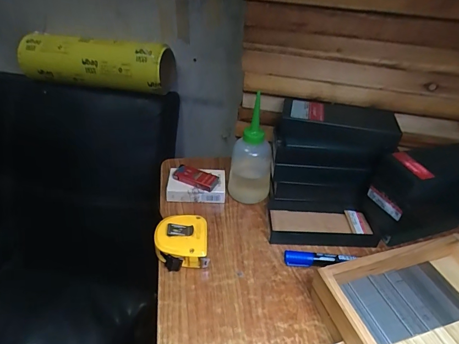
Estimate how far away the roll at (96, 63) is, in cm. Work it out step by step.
Edge pixels: (16, 52), (176, 70)
True span ≈ 34.4 cm
Span in the image = √((176 − 16)² + (70 − 52)²) = 161 px
Focal length ≈ 330 px
Distance = focal length × true span ÷ span in the image = 330 × 34.4 ÷ 161 = 70.5 cm
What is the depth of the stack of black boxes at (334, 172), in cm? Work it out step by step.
Edge pixels: (334, 104), (334, 246)
True span ≈ 19.6 cm
Span in the image = 246 − 104 = 142 px
Distance = focal length × true span ÷ span in the image = 330 × 19.6 ÷ 142 = 45.5 cm
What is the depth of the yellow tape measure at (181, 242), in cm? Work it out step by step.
Edge pixels: (178, 214), (178, 270)
True span ≈ 7.2 cm
Span in the image = 270 − 214 = 56 px
Distance = focal length × true span ÷ span in the image = 330 × 7.2 ÷ 56 = 42.4 cm
